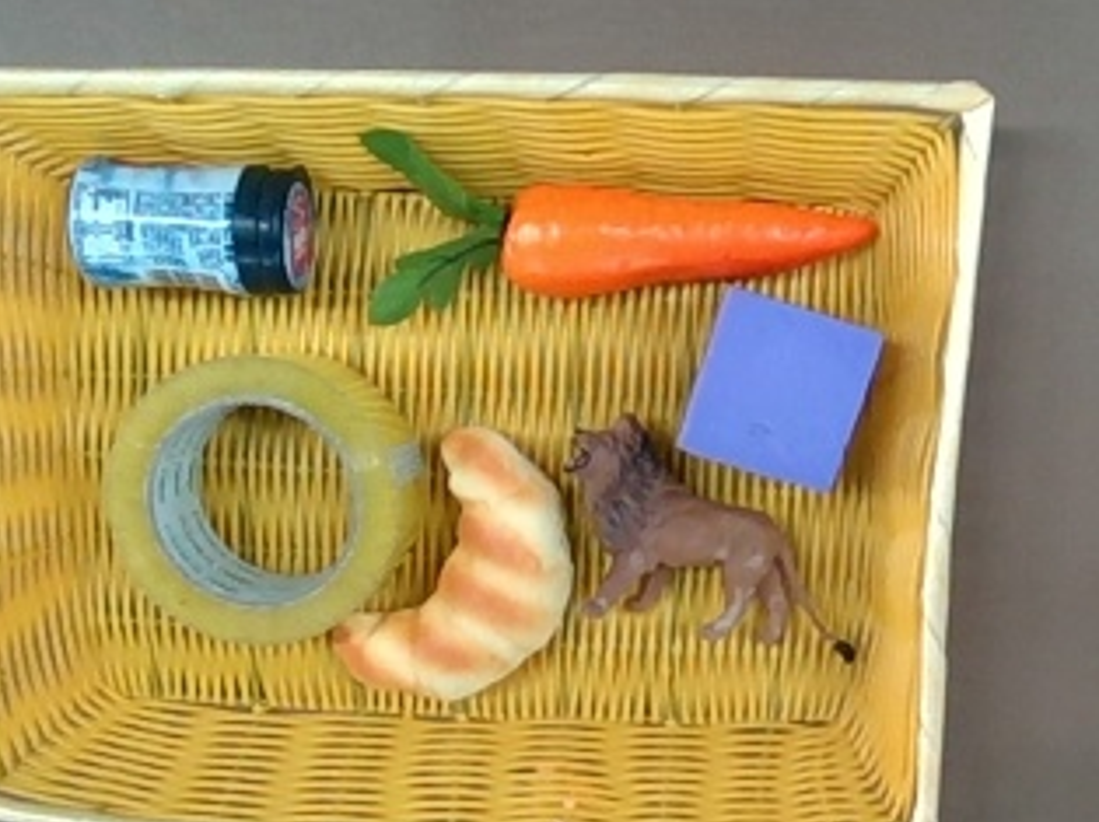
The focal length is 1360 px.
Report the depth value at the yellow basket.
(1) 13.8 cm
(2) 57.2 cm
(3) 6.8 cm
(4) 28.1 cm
(2)

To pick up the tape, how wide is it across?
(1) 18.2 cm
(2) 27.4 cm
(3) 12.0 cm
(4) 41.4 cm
(3)

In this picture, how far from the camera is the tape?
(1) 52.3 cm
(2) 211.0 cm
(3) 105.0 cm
(1)

